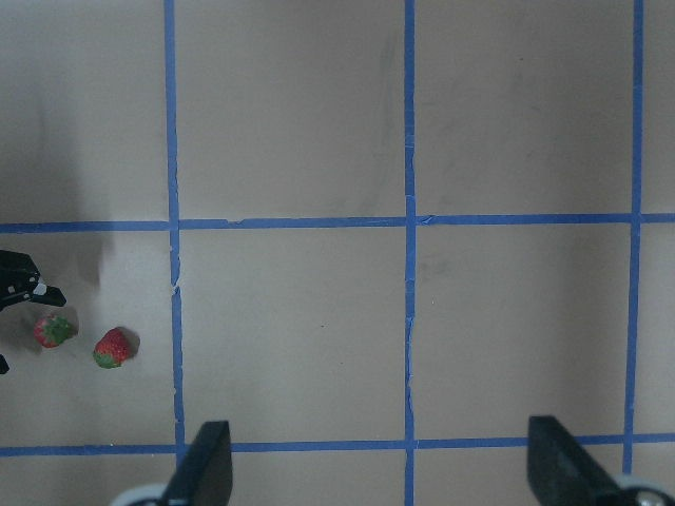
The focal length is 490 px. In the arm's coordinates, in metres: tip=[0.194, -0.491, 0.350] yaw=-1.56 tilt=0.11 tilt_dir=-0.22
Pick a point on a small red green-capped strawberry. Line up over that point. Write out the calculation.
Small red green-capped strawberry: pixel (53, 329)
Going straight down, the gripper lands at: (346, 310)
Error right in the image ≈ -0.292 m
Error up in the image ≈ -0.011 m
Image right, in the arm's axes = (cos(yaw), sin(yaw)) = (cos(-1.56), sin(-1.56)) = (0.011, -1.000)
Image up, in the arm's axes = (-sin(yaw), cos(yaw)) = (1.000, 0.011)
Move = error right × image right + error up × image up = -0.292 × (0.011, -1.000) + (-0.011) × (1.000, 0.011) = (-0.014, 0.292) m
New position = tip + move = (0.194, -0.491) + (-0.014, 0.292) = (0.180, -0.199) m
Distance to move = √((-0.014)² + 0.292²) = 0.292 m
Lined up before the move (within 0.02 m)? 0.292 ≥ 0.02, so no
